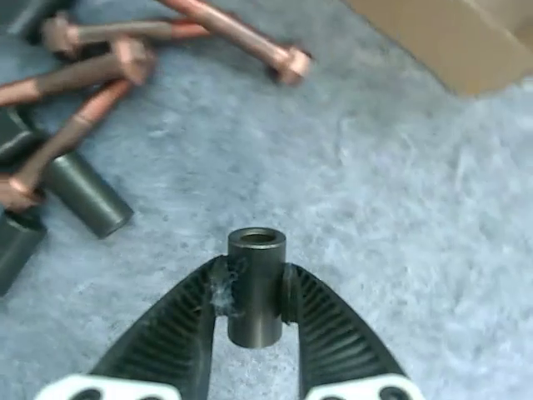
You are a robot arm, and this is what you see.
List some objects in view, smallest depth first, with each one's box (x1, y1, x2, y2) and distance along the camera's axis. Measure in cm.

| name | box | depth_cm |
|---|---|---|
| brown cardboard box | [345, 0, 533, 95] | 12.7 |
| copper bolt | [0, 37, 155, 107] | 13.8 |
| copper bolt | [42, 12, 210, 58] | 14.1 |
| copper bolt | [0, 79, 133, 212] | 14.7 |
| copper bolt | [157, 0, 311, 84] | 14.7 |

